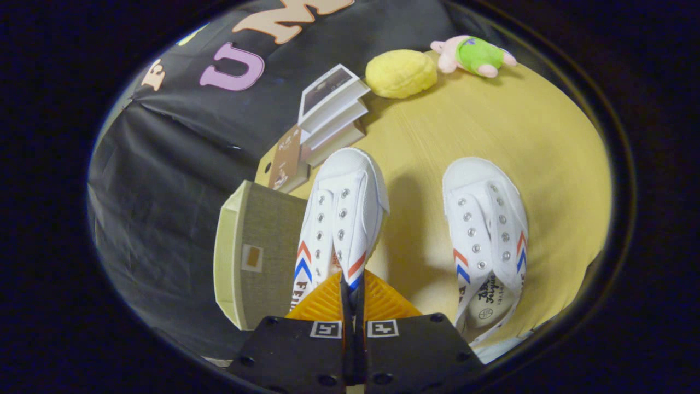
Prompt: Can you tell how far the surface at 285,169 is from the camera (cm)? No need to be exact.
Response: about 47 centimeters

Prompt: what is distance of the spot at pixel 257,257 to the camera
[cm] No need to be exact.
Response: about 22 centimeters

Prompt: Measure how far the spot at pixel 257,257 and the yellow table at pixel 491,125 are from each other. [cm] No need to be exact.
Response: about 43 centimeters

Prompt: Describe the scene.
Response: A fisheye view looks down on a pair of white sneakers on a yellowish wooden surface, with a gripper at the bottom edge. Near them are a beige bin-like container, some box- or book-like items, a yellow plush and a pink and green toy. Dark sheeting with colourful letters covers the left side.

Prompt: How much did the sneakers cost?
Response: I can't tell the price of the sneakers from the photo.

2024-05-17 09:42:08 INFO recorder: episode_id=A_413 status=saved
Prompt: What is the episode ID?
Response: A_413

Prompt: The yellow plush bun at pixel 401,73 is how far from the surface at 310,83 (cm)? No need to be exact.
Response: about 55 centimeters

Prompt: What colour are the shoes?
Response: The shoes are mostly white, with red and blue stripes.

